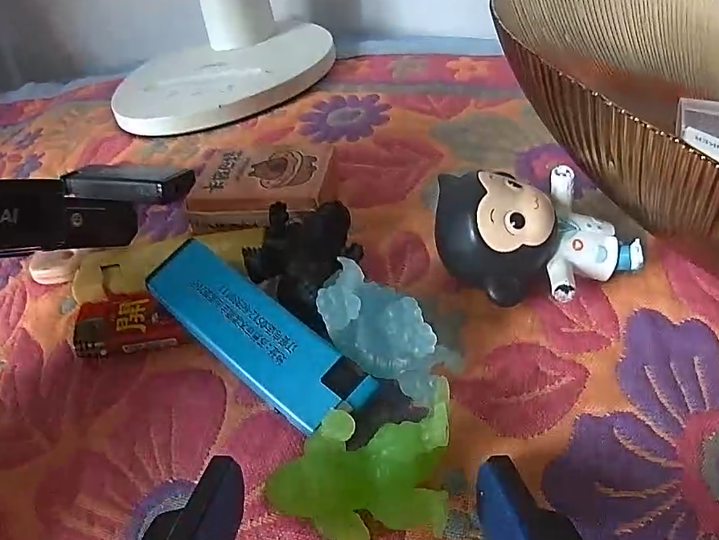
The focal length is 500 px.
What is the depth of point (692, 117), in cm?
18.2
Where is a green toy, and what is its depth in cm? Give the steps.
Position in the image: (334, 482)
Edge pixels: (274, 508), (441, 455)
Apparent span = sqrt((441 - 274)^2 + (508 - 455)^2) = 175 px
Actual span: about 4.2 cm
Distance = focal length * actual span / apparent span = 500 * 4.2 / 175 = 12.0 cm
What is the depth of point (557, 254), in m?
0.147
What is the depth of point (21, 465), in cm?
13.9
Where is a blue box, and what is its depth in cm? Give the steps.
Position in the image: (267, 348)
Edge pixels: (233, 371), (283, 308)
Apparent span = sqrt((283 - 233)^2 + (371 - 308)^2) = 80 px
Actual span: about 2.3 cm
Distance = focal length * actual span / apparent span = 500 * 2.3 / 80 = 14.4 cm
